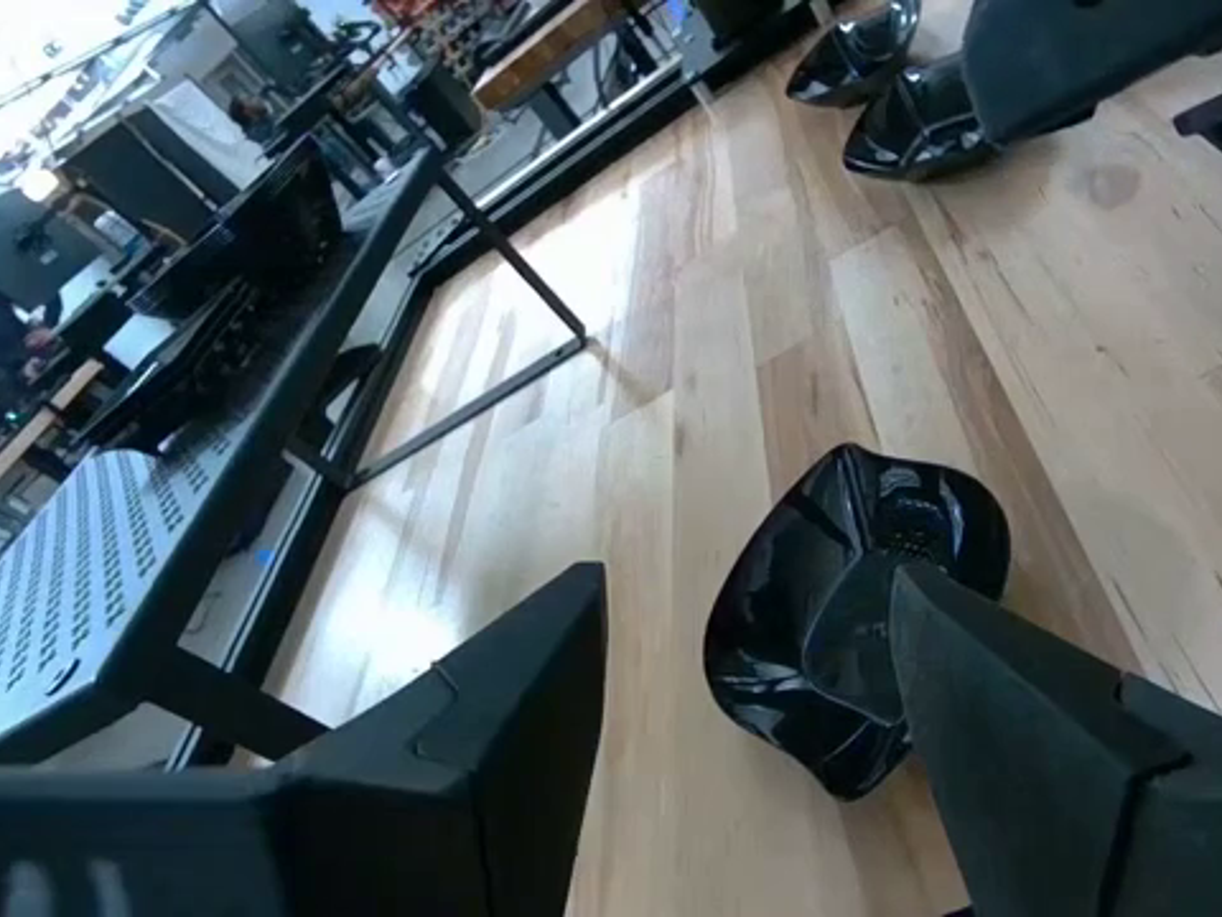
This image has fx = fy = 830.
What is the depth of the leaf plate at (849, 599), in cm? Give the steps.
Actual span ≈ 8.8 cm
Edges: (770, 743), (935, 464)
Apparent span = √((935 - 770)² + (743 - 464)²) = 324 px
Distance from the camera = focal length · actual span / apparent span = 830 · 8.8 / 324 = 22.5 cm
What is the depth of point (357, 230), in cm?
36.9
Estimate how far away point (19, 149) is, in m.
3.63
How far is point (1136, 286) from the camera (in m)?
0.26
